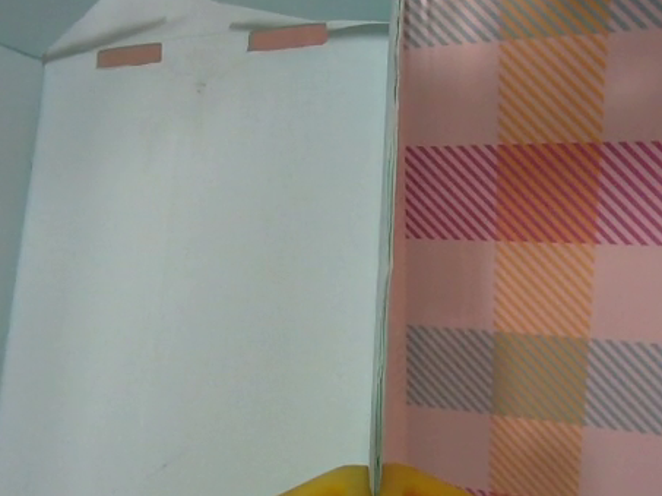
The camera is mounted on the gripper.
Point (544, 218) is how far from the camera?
It's roughly 510mm from the lens.
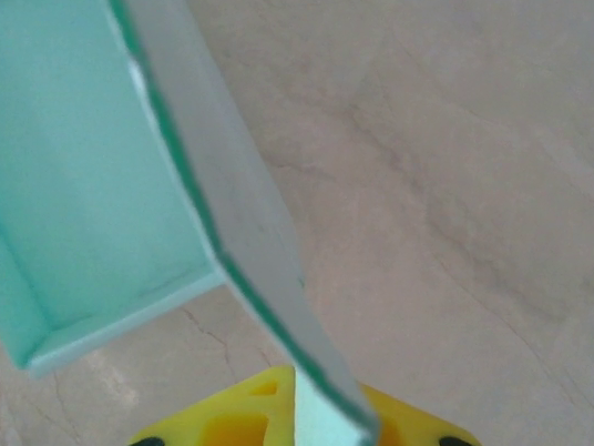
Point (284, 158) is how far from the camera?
It's roughly 206mm from the lens.
